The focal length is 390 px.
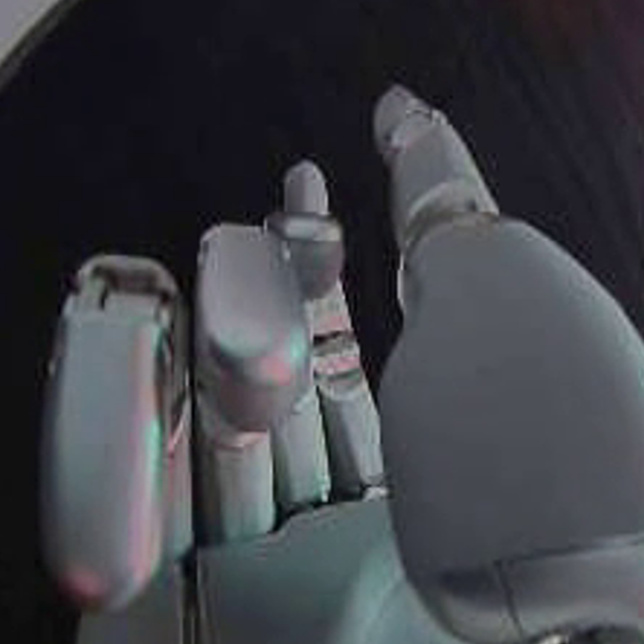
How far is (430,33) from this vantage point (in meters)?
0.713

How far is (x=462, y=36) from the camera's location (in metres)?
0.750

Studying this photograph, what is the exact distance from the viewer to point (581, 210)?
0.895 metres

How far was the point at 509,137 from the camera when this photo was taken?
31.25 inches

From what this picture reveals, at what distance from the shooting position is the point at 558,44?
90.8cm

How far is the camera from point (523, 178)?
80.5 cm

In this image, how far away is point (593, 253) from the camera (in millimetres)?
911

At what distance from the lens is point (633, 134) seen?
107.9 cm

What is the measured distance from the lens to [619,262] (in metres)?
0.968
